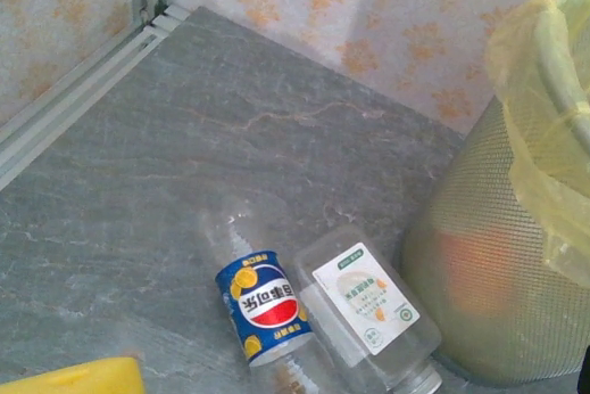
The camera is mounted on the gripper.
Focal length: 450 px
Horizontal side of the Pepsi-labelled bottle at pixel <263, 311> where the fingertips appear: right
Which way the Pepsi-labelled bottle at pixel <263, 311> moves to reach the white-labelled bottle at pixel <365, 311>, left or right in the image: right.
